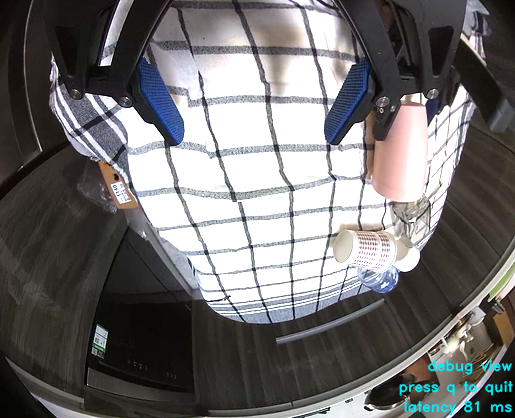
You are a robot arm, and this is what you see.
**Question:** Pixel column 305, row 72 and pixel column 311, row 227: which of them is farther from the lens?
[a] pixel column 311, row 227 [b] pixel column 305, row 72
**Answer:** [a] pixel column 311, row 227

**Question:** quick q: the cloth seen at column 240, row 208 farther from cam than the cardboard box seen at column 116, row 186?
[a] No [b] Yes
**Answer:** [a] No

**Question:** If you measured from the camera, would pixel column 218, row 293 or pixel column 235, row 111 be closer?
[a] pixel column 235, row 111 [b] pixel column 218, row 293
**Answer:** [a] pixel column 235, row 111

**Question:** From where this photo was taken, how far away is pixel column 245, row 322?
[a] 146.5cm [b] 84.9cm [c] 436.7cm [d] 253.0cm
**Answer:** [b] 84.9cm

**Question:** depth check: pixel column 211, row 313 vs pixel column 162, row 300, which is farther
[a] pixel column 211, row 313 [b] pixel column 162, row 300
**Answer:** [a] pixel column 211, row 313

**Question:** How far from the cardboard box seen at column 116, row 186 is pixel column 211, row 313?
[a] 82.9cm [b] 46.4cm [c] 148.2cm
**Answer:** [a] 82.9cm

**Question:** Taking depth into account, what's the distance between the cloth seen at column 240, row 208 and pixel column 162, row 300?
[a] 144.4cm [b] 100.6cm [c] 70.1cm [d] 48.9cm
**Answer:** [c] 70.1cm

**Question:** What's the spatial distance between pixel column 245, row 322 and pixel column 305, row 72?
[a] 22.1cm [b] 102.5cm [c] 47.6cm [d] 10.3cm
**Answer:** [b] 102.5cm

